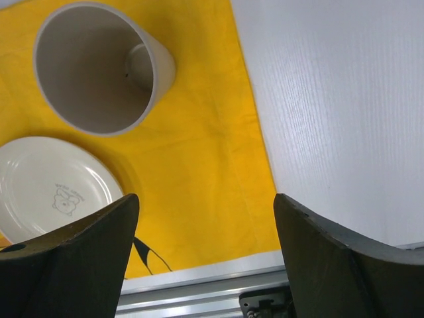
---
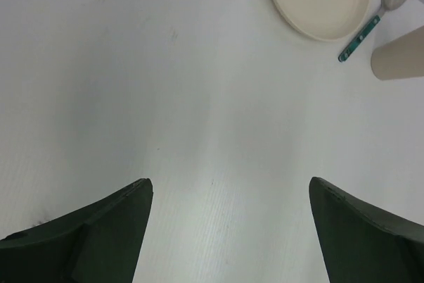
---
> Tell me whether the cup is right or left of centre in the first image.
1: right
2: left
2
